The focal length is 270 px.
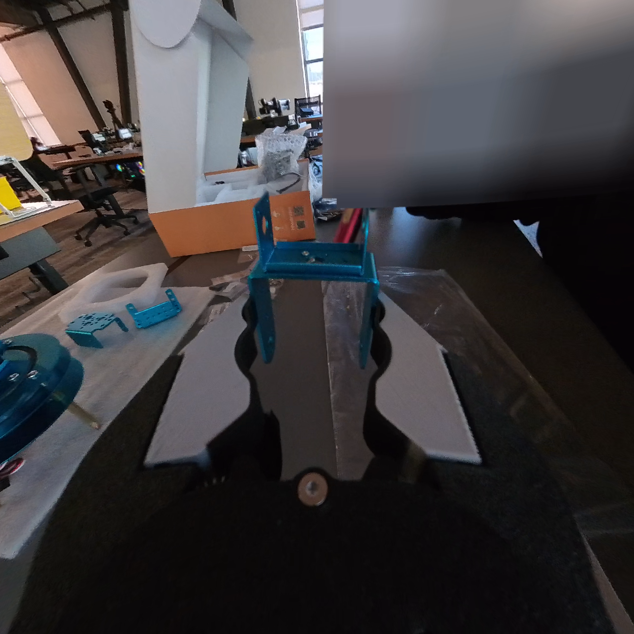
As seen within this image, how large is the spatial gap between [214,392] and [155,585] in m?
0.041

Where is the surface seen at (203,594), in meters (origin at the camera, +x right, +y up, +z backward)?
(-0.017, -0.041, -0.039)

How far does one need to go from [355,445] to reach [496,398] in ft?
0.408

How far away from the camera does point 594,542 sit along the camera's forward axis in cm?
14.8

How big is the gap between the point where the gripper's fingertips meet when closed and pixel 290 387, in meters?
0.132

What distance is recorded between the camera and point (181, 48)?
0.336 m

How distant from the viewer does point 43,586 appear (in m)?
0.043

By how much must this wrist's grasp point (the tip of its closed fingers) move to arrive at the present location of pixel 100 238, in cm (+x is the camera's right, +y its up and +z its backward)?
(-247.2, 87.8, -288.6)

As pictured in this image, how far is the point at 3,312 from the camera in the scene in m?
1.997

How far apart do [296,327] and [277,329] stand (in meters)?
0.023

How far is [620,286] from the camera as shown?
24.0 centimetres

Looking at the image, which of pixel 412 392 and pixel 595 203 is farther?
pixel 595 203

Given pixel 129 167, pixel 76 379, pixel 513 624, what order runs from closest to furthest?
1. pixel 513 624
2. pixel 76 379
3. pixel 129 167

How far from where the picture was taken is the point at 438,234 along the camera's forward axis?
466 mm

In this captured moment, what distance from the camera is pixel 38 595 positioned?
4.2cm

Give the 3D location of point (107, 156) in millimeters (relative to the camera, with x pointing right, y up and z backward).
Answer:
(-2324, 1789, -2955)

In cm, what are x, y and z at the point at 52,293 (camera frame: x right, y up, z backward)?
(-122.4, 11.1, -123.2)

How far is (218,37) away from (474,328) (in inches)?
29.78

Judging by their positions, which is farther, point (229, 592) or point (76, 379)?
point (76, 379)

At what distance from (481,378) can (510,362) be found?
36 mm

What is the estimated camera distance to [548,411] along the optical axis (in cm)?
20.7

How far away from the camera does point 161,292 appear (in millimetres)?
416

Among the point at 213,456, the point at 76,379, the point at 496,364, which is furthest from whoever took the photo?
the point at 496,364

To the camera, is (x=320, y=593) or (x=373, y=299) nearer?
(x=320, y=593)

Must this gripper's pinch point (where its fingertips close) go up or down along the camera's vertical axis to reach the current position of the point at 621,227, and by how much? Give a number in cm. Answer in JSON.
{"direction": "up", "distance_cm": 6.6}

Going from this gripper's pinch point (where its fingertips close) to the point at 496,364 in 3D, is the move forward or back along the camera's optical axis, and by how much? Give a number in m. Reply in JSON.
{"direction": "forward", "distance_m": 0.094}

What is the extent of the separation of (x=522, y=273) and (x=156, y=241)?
695 millimetres
